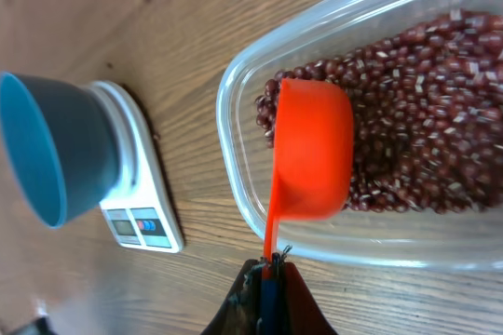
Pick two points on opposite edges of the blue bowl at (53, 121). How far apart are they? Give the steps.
Actual size ≈ 13.9 cm
Edges: (34, 76), (86, 211)
Size in the image = √((86 − 34)² + (211 − 76)²) = 145 px
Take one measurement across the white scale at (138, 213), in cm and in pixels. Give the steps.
Actual size ≈ 21.6 cm
Edges: (98, 81), (149, 250)
Size in the image = √((149 − 98)² + (250 − 81)²) = 177 px
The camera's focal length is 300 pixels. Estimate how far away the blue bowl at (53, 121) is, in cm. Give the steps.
Distance = focal length × actual size / size in the image = 300 × 13.9 / 145 = 28.8 cm
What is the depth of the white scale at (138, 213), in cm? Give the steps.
Distance = focal length × actual size / size in the image = 300 × 21.6 / 177 = 36.6 cm
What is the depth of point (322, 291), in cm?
25.7
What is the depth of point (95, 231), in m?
0.531
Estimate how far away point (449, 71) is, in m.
0.137
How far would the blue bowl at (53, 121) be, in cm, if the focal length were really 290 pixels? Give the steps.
Distance = focal length × actual size / size in the image = 290 × 13.9 / 145 = 27.8 cm
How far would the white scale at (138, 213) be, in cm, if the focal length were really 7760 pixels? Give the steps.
Distance = focal length × actual size / size in the image = 7760 × 21.6 / 177 = 947.0 cm
